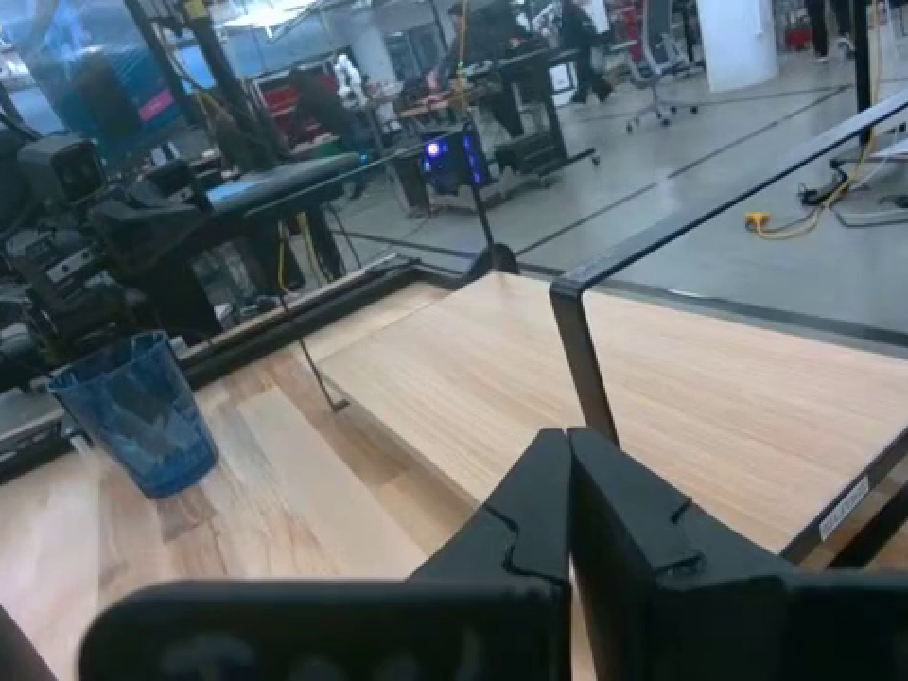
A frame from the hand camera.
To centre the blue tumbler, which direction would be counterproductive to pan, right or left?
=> Right
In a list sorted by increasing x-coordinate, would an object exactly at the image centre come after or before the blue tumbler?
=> After
